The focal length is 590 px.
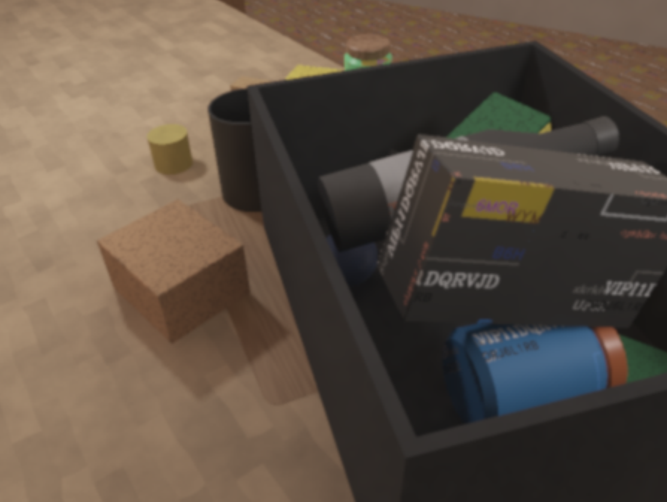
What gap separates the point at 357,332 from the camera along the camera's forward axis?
0.316 meters

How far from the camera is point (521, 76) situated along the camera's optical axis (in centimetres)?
62.7

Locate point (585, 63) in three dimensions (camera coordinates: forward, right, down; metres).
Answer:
(2.569, 1.067, -0.794)

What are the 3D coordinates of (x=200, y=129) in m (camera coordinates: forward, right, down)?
(0.841, -0.192, -0.176)

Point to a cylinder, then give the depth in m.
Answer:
(170, 148), 0.727 m

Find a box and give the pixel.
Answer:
(175, 268)

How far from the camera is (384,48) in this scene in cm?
77.1

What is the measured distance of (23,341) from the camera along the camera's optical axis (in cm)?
53.7

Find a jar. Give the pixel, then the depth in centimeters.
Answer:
(527, 366), 37.6 centimeters

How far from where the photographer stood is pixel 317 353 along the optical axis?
1.491 feet

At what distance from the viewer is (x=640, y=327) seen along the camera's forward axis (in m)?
0.535

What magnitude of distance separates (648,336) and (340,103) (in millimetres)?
351

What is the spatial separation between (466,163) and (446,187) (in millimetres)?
23

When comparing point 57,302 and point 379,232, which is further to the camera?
point 57,302

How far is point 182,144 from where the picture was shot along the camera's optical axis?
73.5cm

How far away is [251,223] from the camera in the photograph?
669mm

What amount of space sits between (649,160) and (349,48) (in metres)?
0.418

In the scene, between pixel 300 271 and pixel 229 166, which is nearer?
pixel 300 271

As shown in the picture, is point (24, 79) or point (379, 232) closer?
point (379, 232)

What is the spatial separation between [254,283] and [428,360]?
0.631 feet
